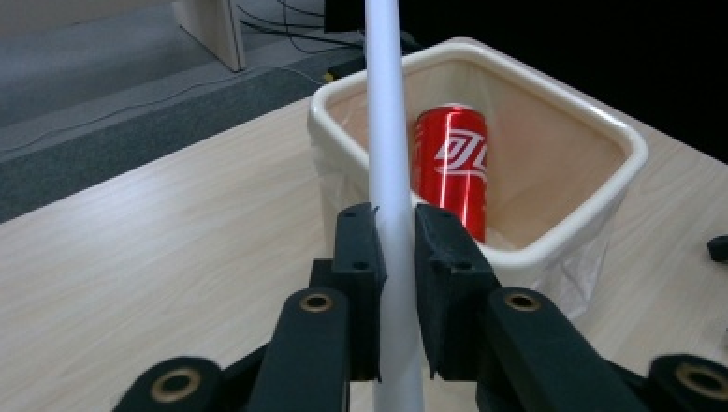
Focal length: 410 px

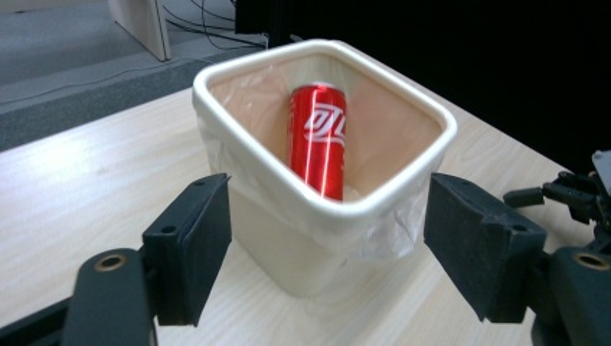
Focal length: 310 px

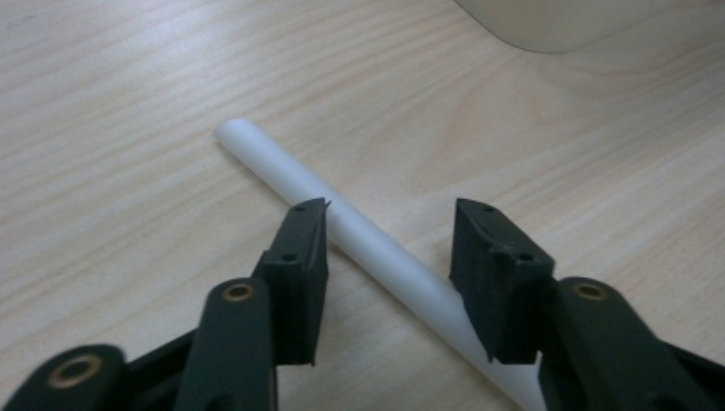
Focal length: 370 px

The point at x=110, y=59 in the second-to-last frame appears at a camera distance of 1.56 meters.
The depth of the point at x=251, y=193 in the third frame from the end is 0.39 meters.
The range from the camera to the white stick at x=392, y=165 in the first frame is 0.11 meters.
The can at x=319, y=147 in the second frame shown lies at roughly 0.27 meters from the camera.
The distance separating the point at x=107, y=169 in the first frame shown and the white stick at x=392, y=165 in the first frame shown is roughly 1.44 meters.
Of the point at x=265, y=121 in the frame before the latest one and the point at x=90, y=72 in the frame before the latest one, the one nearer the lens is the point at x=265, y=121 in the frame before the latest one.
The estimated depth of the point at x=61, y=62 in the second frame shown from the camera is 1.48 meters.
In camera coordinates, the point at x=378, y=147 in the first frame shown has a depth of 0.12 meters.
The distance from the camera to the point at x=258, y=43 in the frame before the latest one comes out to 1.87 meters.
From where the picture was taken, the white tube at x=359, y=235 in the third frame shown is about 0.11 meters away.
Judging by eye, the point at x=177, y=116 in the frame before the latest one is 0.41 meters from the camera.
